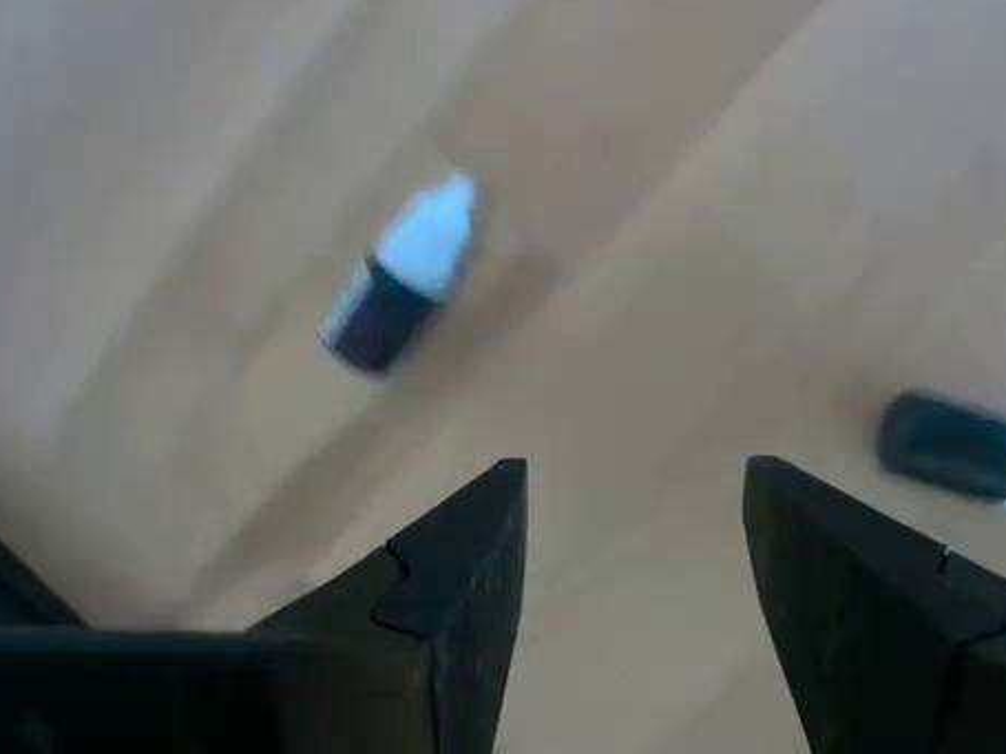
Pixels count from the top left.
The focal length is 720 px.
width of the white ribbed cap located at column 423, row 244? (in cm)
1.6 centimetres.
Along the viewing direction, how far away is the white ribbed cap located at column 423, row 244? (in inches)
6.1 inches.
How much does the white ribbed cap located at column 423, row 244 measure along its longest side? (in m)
0.027 metres.
